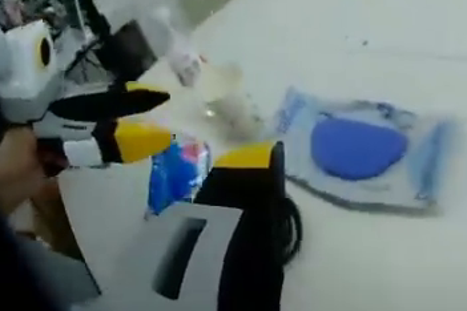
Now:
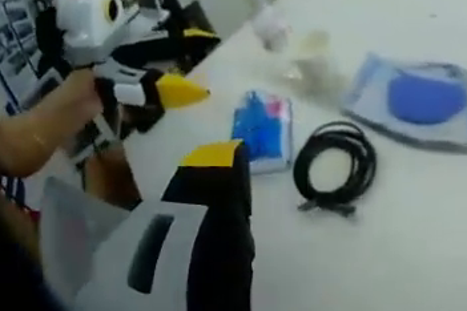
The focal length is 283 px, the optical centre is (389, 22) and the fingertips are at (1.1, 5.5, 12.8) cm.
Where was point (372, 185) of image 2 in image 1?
[299, 250]
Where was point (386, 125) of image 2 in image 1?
[311, 182]
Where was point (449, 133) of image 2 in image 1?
[385, 191]
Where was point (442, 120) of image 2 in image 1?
[377, 174]
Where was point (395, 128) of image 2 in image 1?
[322, 186]
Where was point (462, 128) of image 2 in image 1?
[401, 184]
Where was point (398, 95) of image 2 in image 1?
[324, 143]
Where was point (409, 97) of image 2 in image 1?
[337, 146]
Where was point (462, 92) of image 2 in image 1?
[399, 138]
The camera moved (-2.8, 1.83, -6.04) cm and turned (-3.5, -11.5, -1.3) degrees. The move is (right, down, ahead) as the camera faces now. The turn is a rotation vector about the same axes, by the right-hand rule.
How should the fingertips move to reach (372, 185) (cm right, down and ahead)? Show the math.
Same point in image 1: (299, 250)
Lens distortion: too large to triangulate
Depth by eye: about 26.9 cm
Right of the camera: about -1.8 cm
Down from the camera: about 17.7 cm
From the fingertips = (right, down, depth) - fingertips = (-1.8, 17.7, 26.9) - (1.1, 5.5, 12.8) = (-2.9, 12.2, 14.1) cm
Is that point where the fingertips would close? no
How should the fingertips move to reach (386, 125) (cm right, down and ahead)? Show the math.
Same point in image 1: (311, 182)
Lens distortion: too large to triangulate
Depth by eye: about 32.4 cm
Right of the camera: about -0.3 cm
Down from the camera: about 12.4 cm
From the fingertips = (right, down, depth) - fingertips = (-0.3, 12.4, 32.4) - (1.1, 5.5, 12.8) = (-1.4, 6.9, 19.6) cm
Is that point where the fingertips would close? no
